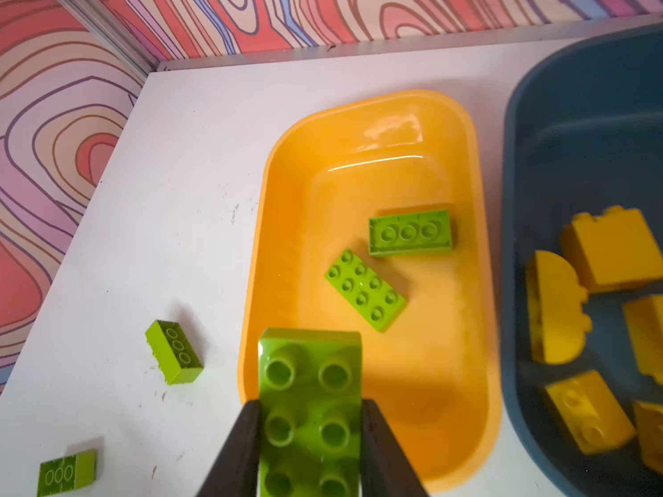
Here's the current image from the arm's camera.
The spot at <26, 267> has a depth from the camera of 44.7 centimetres.
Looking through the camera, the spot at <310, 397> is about 8.5 centimetres away.
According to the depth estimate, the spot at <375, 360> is 24.6 centimetres from the camera.
